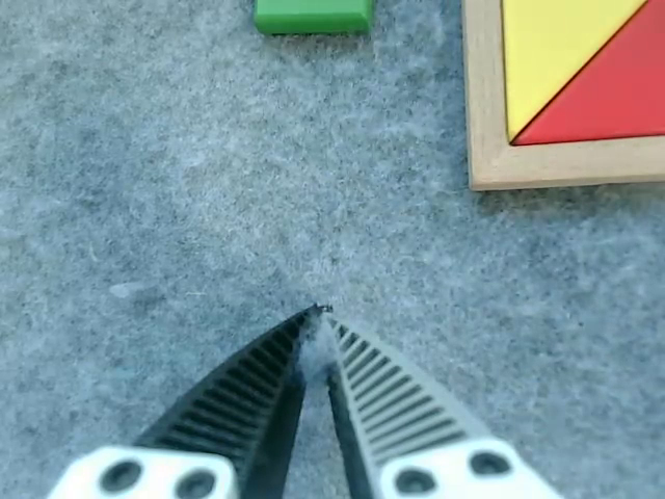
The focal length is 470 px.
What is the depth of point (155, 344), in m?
0.147
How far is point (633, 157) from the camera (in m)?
0.118
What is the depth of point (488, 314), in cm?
12.9
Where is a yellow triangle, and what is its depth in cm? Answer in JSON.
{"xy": [553, 36], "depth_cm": 12.4}
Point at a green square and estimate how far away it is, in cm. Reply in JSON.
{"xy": [275, 16], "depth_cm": 14.1}
